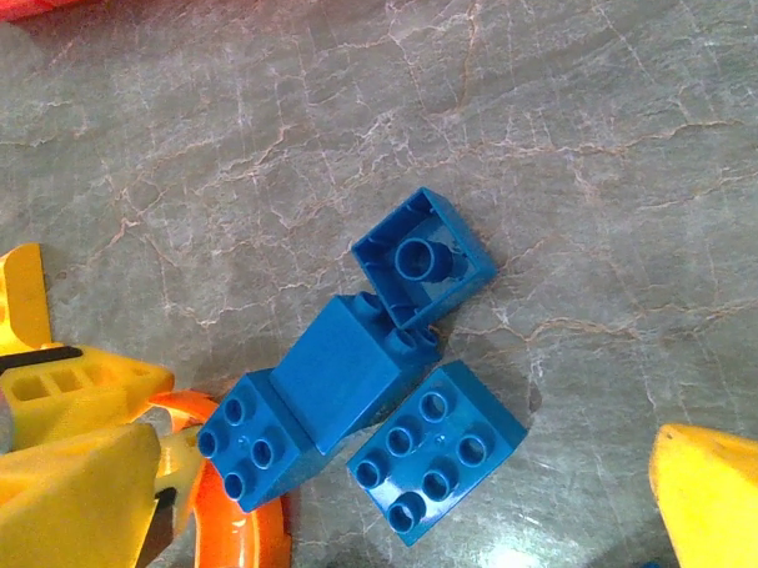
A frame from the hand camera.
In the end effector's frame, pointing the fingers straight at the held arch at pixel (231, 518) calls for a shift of 6.6 cm left and 9.5 cm down.
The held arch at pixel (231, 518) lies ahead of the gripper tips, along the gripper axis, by 5.4 cm.
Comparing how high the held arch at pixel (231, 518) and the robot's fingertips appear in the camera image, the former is lower.
